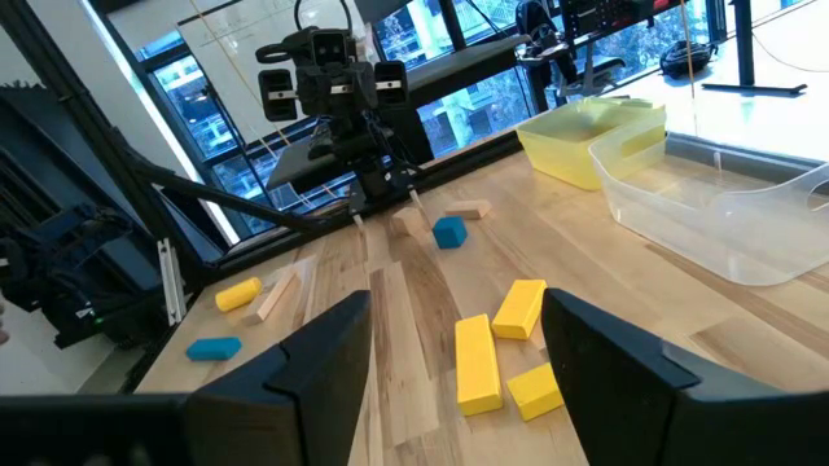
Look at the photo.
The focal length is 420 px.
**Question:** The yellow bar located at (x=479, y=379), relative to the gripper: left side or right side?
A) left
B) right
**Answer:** B

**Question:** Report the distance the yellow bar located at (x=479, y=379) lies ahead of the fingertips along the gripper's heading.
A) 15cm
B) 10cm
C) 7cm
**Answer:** A

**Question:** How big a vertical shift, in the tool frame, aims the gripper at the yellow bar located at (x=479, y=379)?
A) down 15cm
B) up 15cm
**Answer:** A

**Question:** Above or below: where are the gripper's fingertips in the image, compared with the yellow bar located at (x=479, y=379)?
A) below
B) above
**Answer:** B

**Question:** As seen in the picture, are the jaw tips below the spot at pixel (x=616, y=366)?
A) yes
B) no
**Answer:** B

